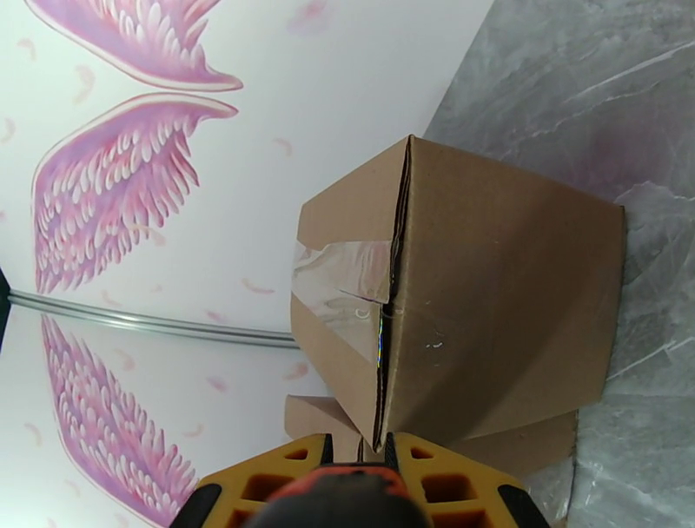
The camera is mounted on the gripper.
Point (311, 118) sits 47.0 cm from the camera.
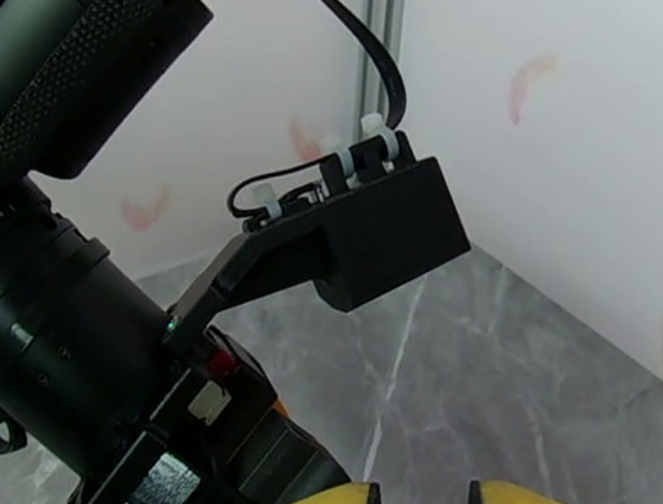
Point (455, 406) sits 44.3 cm from the camera.
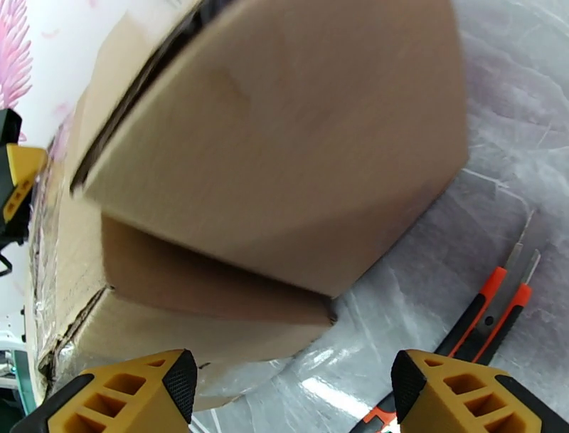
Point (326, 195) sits 11.1 cm from the camera.
